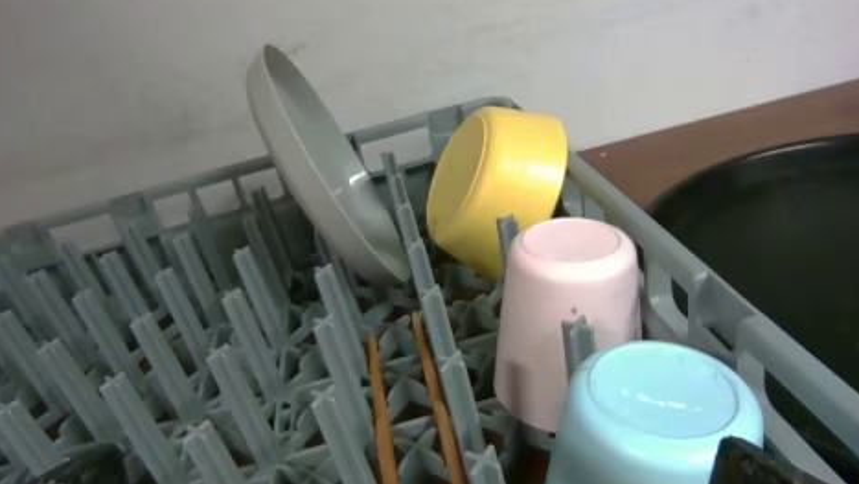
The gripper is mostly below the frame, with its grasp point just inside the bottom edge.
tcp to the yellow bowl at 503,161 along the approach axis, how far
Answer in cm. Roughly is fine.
Approx. 27 cm.
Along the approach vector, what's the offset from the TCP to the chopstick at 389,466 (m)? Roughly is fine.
About 0.15 m.
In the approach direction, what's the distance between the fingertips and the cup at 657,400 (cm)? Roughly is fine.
Still 7 cm.
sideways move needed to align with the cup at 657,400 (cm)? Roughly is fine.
7 cm right, approximately.
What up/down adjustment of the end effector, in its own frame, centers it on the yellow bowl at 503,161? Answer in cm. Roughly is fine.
It's 3 cm down in the gripper's frame.
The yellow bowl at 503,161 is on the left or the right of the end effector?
From what I can see, right.
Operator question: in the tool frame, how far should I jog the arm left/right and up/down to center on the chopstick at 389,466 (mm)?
Go 17 mm left and 145 mm down.
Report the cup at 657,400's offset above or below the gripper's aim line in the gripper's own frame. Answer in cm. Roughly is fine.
You'd move 5 cm down.
